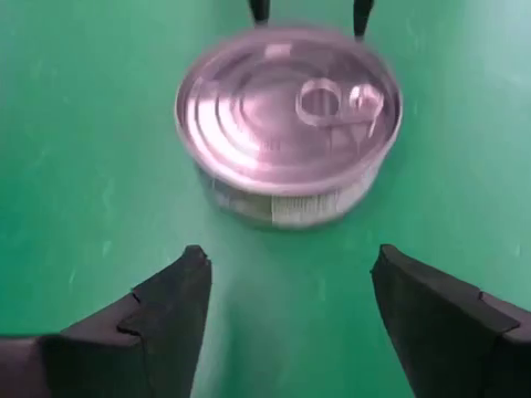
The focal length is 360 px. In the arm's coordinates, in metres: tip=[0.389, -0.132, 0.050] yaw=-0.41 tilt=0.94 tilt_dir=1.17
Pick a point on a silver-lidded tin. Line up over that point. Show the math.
Silver-lidded tin: pixel (290, 98)
Going straight down, the gripper lands at: (285, 301)
Offset right in the picture: about 0.002 m
Offset up in the picture: about 0.065 m
Picture right, in the arm's axes = (cos(yaw), sin(yaw)) = (cos(-0.41), sin(-0.41)) = (0.917, -0.399)
Picture up, in the arm's axes = (-sin(yaw), cos(yaw)) = (0.399, 0.917)
Move = offset right * picture right + offset up * picture up = 0.002 * (0.917, -0.399) + 0.065 * (0.399, 0.917) = (0.028, 0.059) m
New position = tip + move = (0.389, -0.132) + (0.028, 0.059) = (0.417, -0.073) m
Length of the move = sqrt(0.028^2 + 0.059^2) = 0.065 m
Lined up before the move (within 0.02 m)? 0.065 >= 0.02, so no
